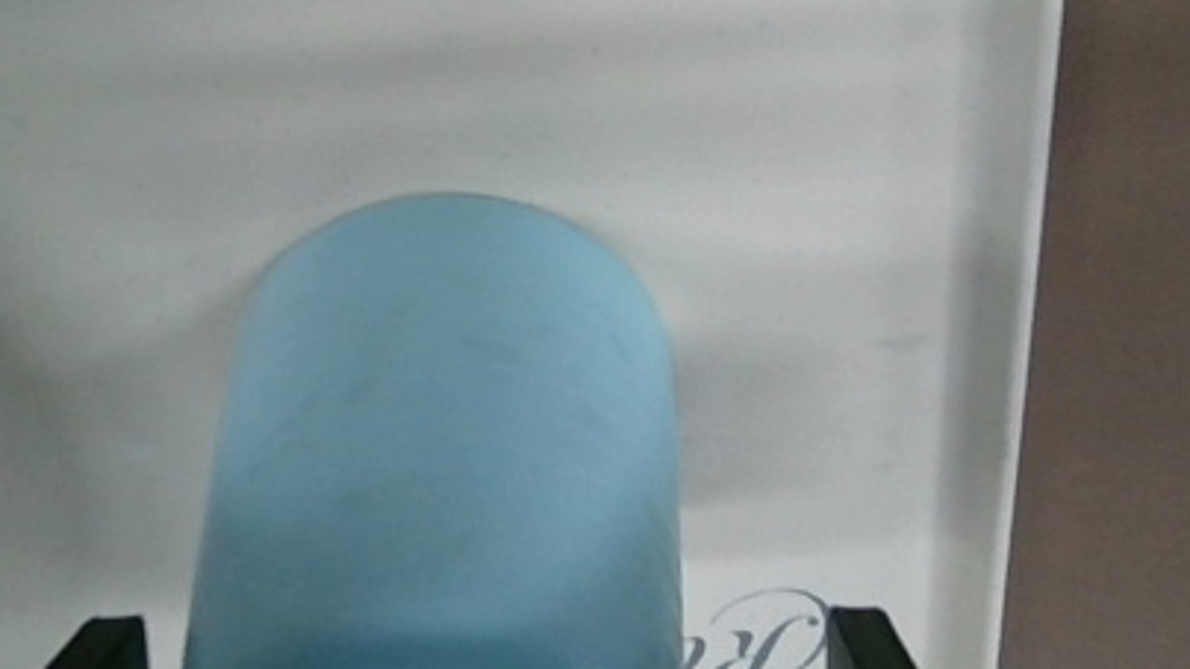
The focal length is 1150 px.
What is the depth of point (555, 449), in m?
0.138
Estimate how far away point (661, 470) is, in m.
0.154
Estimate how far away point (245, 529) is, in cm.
13.2
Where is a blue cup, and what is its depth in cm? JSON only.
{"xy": [431, 558], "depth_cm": 12.0}
